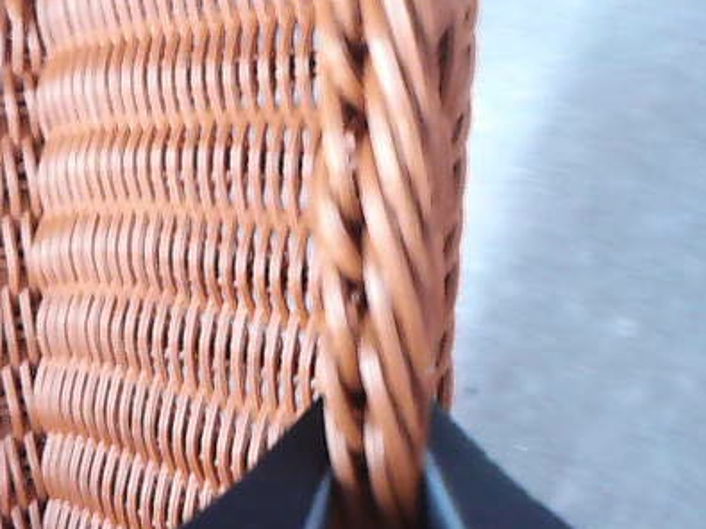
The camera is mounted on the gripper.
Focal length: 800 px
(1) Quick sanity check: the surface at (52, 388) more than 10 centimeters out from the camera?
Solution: Yes.
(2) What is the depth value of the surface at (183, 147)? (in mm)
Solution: 179 millimeters from the camera.
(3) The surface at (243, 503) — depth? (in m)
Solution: Approximately 0.091 meters.
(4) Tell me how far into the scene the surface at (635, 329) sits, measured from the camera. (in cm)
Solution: It's 39.8 centimeters away.
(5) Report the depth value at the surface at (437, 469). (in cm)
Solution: 10.0 centimeters.
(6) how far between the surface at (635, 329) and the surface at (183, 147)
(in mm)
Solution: It comes to 289 millimeters.
